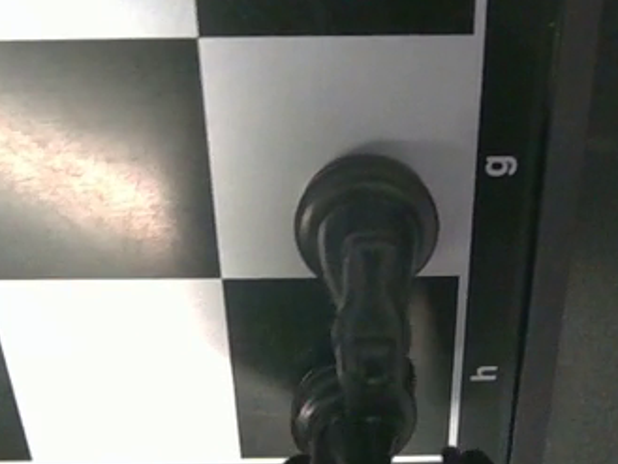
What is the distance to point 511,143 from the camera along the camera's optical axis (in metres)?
0.089

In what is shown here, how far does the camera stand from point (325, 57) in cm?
8.5

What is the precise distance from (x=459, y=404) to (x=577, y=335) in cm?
2.7

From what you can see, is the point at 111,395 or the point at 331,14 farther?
the point at 111,395

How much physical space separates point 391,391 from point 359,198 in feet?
0.077

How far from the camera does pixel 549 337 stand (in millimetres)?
103

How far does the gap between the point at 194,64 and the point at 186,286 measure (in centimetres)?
3.0

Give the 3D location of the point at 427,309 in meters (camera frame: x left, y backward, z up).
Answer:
(-0.016, -0.099, -0.010)

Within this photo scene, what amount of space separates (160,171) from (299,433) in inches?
1.59

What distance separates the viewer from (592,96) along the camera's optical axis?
0.335ft

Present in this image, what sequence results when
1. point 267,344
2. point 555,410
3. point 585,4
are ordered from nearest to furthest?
point 585,4 < point 267,344 < point 555,410

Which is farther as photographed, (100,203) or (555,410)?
(555,410)

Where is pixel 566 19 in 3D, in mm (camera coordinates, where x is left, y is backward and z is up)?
(-30, -82, 24)

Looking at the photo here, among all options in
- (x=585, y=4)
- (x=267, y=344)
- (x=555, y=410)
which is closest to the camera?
(x=585, y=4)

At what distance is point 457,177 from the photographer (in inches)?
3.58

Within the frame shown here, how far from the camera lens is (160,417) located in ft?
0.360

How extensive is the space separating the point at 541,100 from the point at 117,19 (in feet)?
0.165

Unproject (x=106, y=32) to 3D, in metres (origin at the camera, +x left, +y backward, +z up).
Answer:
(0.023, -0.085, 0.023)

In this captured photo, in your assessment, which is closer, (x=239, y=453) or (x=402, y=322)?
(x=402, y=322)

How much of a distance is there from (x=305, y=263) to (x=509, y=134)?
30 mm

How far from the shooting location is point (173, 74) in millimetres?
87

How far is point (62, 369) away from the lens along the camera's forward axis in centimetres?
10.7

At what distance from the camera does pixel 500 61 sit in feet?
0.277
